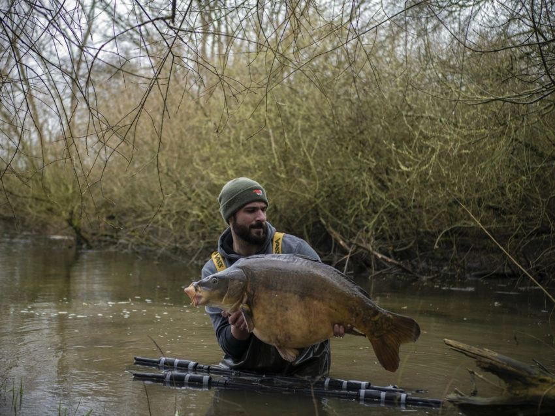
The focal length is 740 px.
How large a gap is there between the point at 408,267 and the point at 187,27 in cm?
934

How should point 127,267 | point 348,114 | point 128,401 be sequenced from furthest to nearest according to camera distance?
point 127,267, point 348,114, point 128,401

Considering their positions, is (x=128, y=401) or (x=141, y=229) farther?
(x=141, y=229)

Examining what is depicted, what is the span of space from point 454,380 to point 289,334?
2045mm

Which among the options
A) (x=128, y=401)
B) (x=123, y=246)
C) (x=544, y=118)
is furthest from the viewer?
(x=123, y=246)

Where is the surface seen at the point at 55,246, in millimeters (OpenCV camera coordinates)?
(-6079, 1048, 20281)

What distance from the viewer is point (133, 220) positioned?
17.7 metres

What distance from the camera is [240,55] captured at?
14812 millimetres

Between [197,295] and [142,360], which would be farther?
[142,360]

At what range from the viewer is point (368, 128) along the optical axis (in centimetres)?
1173

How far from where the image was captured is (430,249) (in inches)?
502

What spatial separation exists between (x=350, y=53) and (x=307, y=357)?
6.76 metres

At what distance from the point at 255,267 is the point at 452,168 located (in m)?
6.25

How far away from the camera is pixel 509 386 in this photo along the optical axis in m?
4.38

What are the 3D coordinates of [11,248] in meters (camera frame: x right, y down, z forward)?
(-6.74, 1.03, 18.73)

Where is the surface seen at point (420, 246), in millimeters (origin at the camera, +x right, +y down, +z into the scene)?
(2502, 670, 12969)

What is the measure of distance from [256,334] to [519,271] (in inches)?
315

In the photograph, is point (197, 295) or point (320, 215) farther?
point (320, 215)

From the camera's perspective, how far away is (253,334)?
17.6 ft

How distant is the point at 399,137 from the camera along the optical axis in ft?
37.6

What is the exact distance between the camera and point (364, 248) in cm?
1233

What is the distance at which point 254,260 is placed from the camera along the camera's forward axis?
4535 mm

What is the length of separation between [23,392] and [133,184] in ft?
40.7
